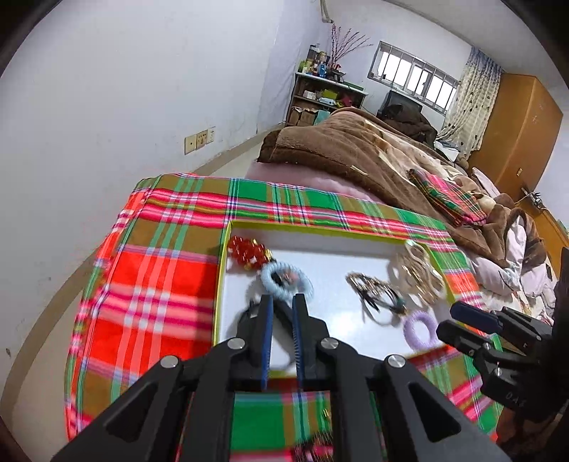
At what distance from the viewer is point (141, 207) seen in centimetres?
24.6

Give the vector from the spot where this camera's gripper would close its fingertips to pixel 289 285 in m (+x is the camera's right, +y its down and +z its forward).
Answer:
(0.008, 0.003, 0.067)

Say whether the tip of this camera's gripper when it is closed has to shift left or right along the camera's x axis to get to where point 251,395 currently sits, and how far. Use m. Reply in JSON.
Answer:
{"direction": "left", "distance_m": 0.022}

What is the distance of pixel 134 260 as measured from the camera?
7.62 inches

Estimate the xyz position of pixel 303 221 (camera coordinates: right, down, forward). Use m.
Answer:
(0.031, -0.031, 0.298)

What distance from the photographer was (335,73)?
5.320ft

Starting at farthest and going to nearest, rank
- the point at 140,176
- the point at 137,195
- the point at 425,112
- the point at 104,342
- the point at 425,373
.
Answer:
the point at 425,112 → the point at 140,176 → the point at 137,195 → the point at 425,373 → the point at 104,342

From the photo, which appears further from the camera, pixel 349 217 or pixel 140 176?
pixel 140 176

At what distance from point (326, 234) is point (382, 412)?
21.0cm

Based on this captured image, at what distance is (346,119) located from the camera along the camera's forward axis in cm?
87.6

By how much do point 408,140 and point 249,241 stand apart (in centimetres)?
166.8

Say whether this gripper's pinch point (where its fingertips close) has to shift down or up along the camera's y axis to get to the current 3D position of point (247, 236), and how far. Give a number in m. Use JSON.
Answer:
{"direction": "up", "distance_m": 0.044}

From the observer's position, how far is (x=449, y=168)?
47.38 inches

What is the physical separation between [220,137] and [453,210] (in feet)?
4.06

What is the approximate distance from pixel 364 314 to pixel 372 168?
0.41 meters

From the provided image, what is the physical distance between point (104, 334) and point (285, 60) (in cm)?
203.6

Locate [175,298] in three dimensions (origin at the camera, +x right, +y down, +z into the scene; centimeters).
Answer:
(-9.7, 4.9, 18.0)

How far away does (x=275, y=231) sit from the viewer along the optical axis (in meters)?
0.24

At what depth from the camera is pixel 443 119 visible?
168.1 cm

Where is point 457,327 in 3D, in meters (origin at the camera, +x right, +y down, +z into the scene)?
(0.134, 0.063, 0.116)

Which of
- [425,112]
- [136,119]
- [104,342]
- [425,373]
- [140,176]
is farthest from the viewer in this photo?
[425,112]

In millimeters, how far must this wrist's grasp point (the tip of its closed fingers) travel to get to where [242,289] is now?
84

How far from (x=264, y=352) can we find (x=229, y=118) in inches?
54.56

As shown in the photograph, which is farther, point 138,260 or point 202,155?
point 202,155

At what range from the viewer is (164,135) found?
758mm

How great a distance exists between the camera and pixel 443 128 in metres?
1.71
